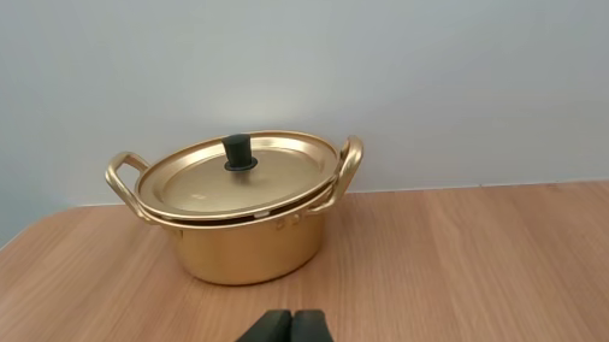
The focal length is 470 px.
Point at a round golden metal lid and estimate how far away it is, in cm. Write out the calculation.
Position in the image: (194, 184)
Endpoints: (137, 192), (339, 162)
Apparent span = √((339 - 137)² + (192 - 162)²) = 204 px
Real span ≈ 15.7 cm
Distance = focal length · real span / apparent span = 470 · 15.7 / 204 = 36.2 cm
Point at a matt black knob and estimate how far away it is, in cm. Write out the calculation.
Position in the image: (236, 145)
Endpoints: (239, 134), (241, 170)
Apparent span = √((241 - 239)² + (170 - 134)²) = 36 px
Real span ≈ 2.9 cm
Distance = focal length · real span / apparent span = 470 · 2.9 / 36 = 37.9 cm
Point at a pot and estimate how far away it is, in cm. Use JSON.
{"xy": [242, 200], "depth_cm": 33.4}
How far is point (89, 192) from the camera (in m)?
0.514
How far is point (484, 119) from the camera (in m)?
0.462
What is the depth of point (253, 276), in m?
0.362
